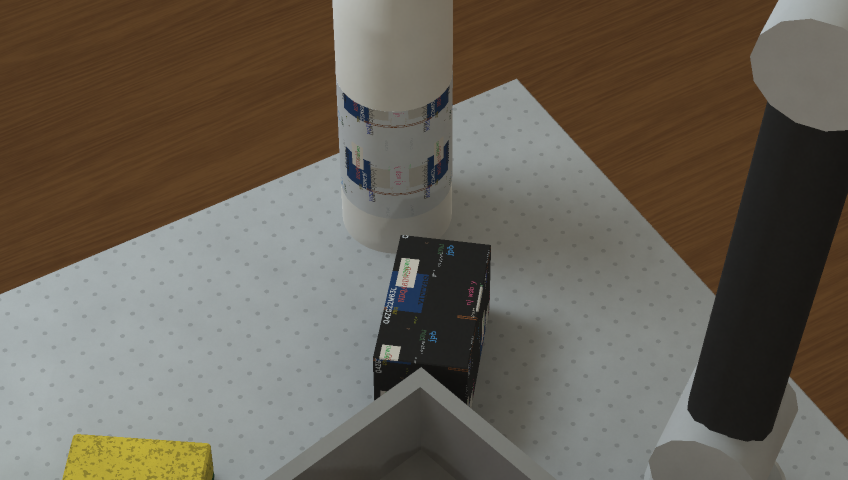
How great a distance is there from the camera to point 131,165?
8.908ft

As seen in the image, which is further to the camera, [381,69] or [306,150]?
[306,150]

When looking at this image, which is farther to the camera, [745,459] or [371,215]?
[371,215]

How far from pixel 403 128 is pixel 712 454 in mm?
358

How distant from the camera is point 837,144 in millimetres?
1238

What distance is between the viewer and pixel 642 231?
1754 millimetres

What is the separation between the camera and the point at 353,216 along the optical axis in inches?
68.14

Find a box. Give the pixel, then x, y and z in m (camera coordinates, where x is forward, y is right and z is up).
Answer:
(434, 315), at (1.597, 0.008, -0.055)

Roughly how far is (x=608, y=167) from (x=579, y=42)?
23.0 centimetres

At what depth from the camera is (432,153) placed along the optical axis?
1672 millimetres

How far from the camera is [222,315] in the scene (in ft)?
5.565

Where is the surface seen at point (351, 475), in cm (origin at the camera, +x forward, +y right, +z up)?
(155.1, -5.1, -16.6)

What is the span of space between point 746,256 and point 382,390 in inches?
14.27

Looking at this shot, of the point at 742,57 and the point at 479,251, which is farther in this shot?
the point at 742,57

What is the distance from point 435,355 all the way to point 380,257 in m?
0.184

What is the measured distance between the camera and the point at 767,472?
57.90 inches

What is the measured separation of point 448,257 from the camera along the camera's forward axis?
1.636 meters

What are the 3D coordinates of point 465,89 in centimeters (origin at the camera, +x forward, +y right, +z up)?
(280.5, 5.3, 19.2)
